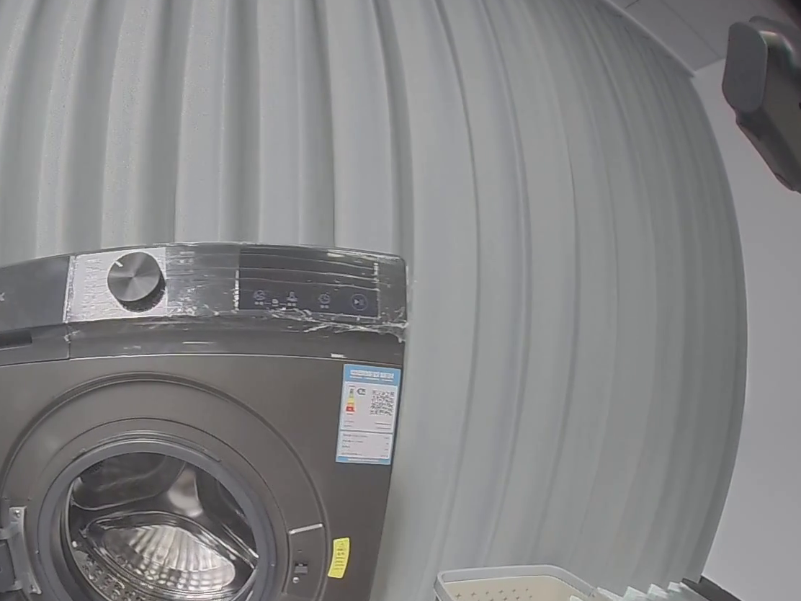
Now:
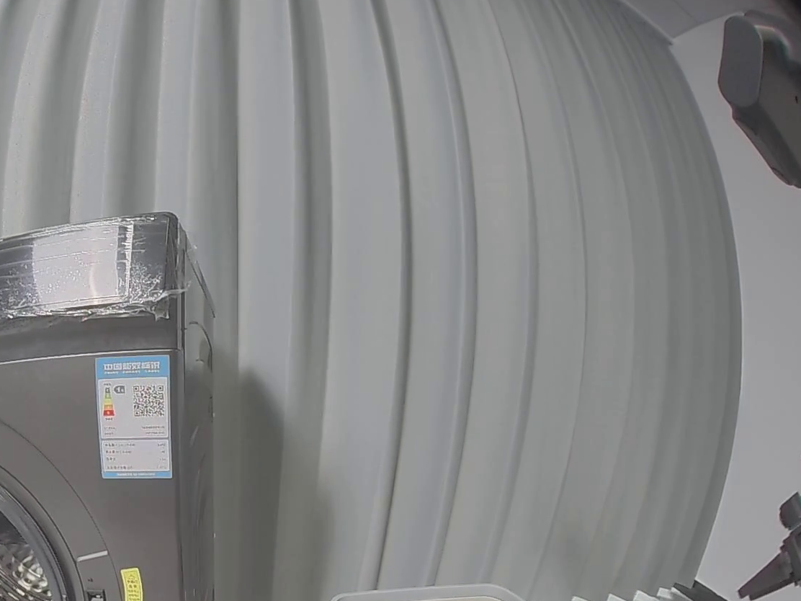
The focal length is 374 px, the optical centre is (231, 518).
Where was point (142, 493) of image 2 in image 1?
[365, 476]
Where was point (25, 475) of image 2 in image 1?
[256, 456]
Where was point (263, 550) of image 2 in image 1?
hidden
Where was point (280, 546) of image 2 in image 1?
hidden
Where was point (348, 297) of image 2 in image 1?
[428, 314]
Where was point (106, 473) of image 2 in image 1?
[339, 457]
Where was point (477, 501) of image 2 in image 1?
[524, 497]
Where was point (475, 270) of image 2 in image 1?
[531, 296]
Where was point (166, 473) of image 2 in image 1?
[386, 460]
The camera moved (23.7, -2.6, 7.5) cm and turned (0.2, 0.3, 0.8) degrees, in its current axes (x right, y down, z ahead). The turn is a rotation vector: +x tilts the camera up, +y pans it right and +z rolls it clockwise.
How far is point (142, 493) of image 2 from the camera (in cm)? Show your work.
Same point in image 1: (365, 476)
Lens distortion: small
Corrected for the turn = (365, 476) rotated by (-0.2, -0.3, -0.8) degrees = (362, 476)
Shift in x = 362 - 142 = 220 px
Pixels from centre = 362 - 231 = 131 px
Depth = (focal length * move right - pixels from centre * move ahead) / shift = (374 * 23.7 - 131 * 7.5) / 220 = (8863.8 - 982.5) / 220 = 7881.3 / 220 = 35.8 cm
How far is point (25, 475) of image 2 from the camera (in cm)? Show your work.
Same point in image 1: (256, 456)
Lens distortion: too large to triangulate
Estimated depth ≈ 35.5 cm
